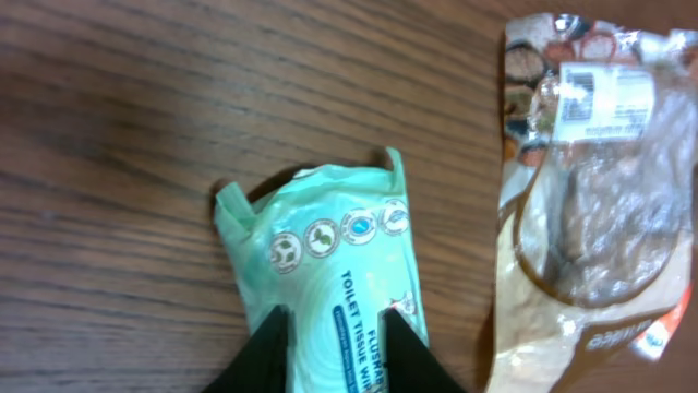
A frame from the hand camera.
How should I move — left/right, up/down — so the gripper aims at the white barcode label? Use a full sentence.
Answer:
To line the gripper up with the white barcode label, it should move 13.6 cm right and 4.5 cm up.
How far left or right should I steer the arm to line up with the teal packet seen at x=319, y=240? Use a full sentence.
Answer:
Compared with the fingertips, the teal packet sits off to the side by 0.9 cm left.
